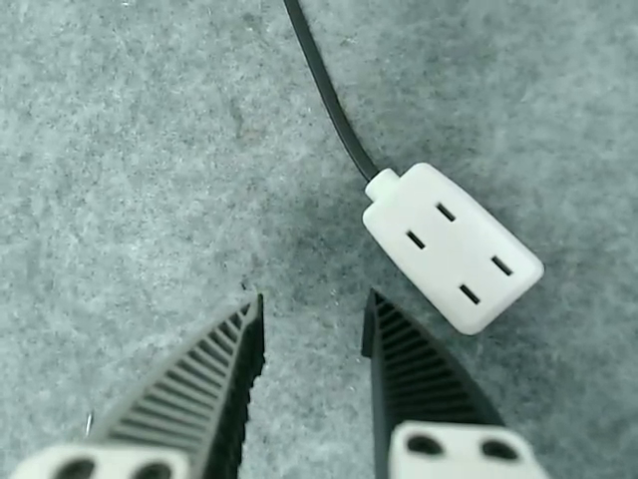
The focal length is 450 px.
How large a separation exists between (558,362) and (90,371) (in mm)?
169

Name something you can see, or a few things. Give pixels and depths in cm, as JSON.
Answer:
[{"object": "outlet block", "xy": [454, 244], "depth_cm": 13.0}]

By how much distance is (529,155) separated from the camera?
0.147 m

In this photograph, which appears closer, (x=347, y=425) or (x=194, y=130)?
(x=347, y=425)

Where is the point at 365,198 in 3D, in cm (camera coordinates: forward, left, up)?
(15.8, -1.7, 1.5)

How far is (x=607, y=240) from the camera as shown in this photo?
14.1cm

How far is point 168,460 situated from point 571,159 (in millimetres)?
141

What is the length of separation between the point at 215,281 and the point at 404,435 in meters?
0.109

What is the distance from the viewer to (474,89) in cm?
15.3

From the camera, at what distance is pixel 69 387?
0.180m

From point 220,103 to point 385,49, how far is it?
6.4cm

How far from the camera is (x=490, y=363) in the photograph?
146 mm

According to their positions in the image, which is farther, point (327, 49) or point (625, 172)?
point (327, 49)

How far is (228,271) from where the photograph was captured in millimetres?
168

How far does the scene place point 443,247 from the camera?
13.1 centimetres

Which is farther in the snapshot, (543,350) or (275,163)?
(275,163)

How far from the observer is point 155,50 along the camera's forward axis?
181 millimetres

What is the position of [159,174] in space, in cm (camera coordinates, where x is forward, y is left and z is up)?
(17.7, 6.2, 2.6)
